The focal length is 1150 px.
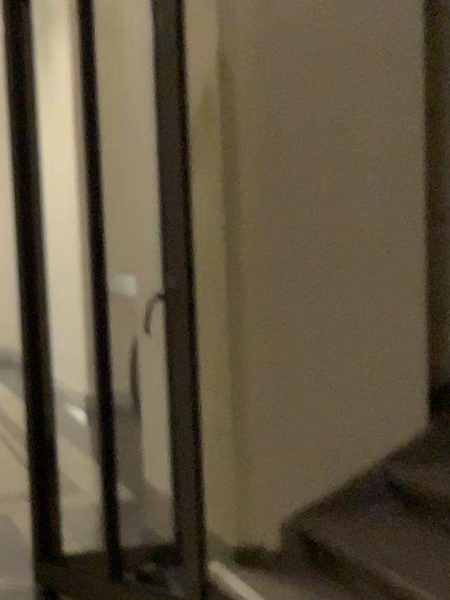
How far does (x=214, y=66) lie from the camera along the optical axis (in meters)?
3.69

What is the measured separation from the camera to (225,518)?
155 inches

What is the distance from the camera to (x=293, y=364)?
365 cm

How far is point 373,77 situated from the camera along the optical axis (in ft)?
12.1

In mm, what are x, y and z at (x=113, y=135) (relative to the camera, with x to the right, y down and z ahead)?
(-465, -680, 4778)

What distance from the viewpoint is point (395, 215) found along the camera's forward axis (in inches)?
147

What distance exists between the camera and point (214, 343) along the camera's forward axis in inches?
152

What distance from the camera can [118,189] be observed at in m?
4.77

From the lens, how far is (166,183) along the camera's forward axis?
3.81 meters

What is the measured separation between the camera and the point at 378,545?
130 inches
